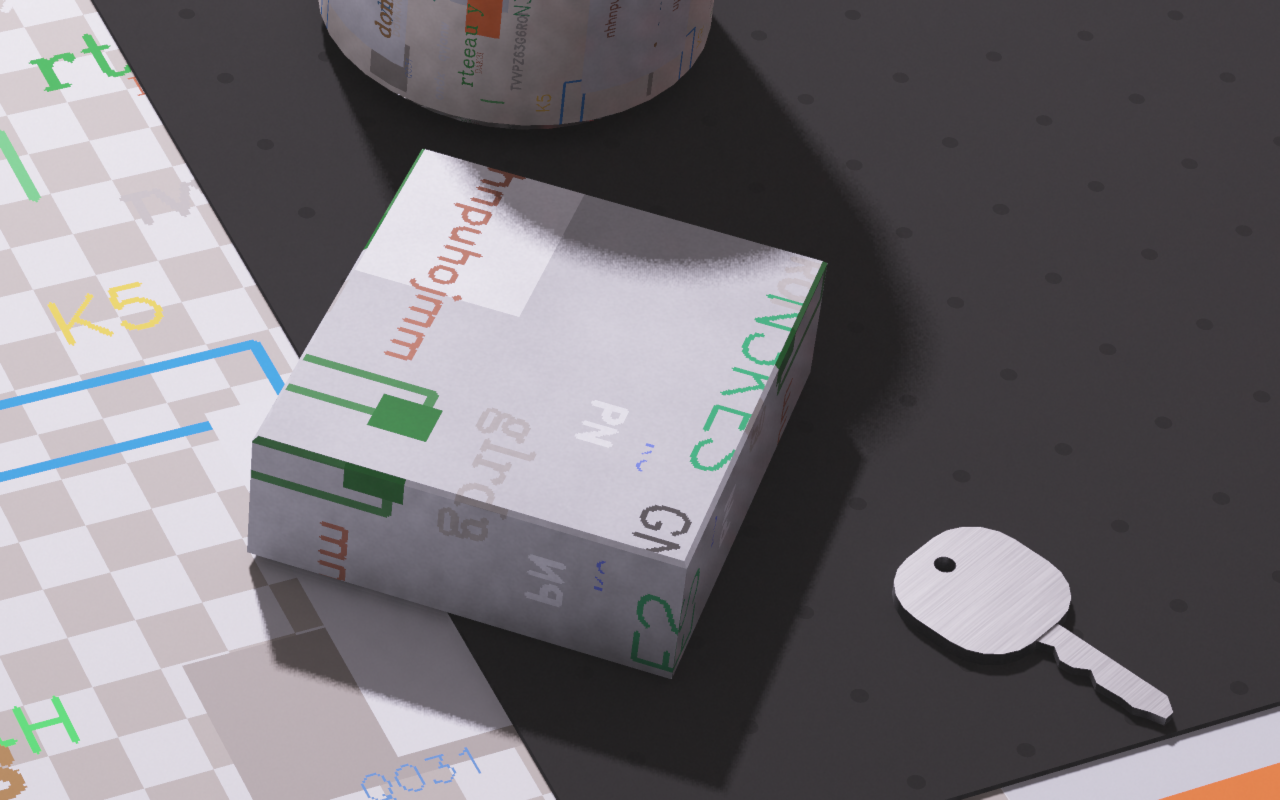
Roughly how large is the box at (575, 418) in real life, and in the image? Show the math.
Real size ≈ 8.3 cm
Opposite edges: (311, 340), (763, 475)
Size in pixels = √((763 - 311)² + (475 - 340)²) = 472 px
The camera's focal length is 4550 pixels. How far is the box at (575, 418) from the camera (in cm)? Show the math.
Distance = focal length × real size / size in pixels = 4550 × 8.3 / 472 = 80.0 cm
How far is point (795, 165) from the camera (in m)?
0.874
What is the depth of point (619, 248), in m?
0.809
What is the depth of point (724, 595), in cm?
78.7
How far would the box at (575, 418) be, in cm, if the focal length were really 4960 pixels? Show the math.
Distance = focal length × real size / size in pixels = 4960 × 8.3 / 472 = 87.2 cm
